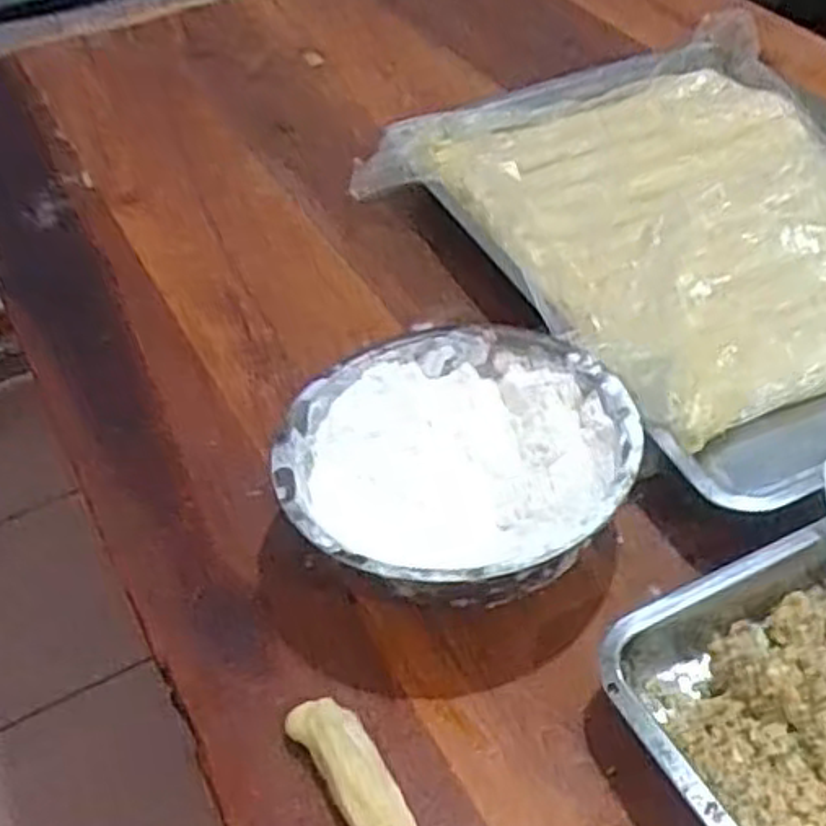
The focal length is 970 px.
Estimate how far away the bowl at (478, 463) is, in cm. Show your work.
Edges: (269, 463), (642, 463)
Physical span ≈ 24.3 cm
Apparent span = 642 − 269 = 373 px
Distance from the camera = focal length × physical span / apparent span = 970 × 24.3 / 373 = 63.2 cm
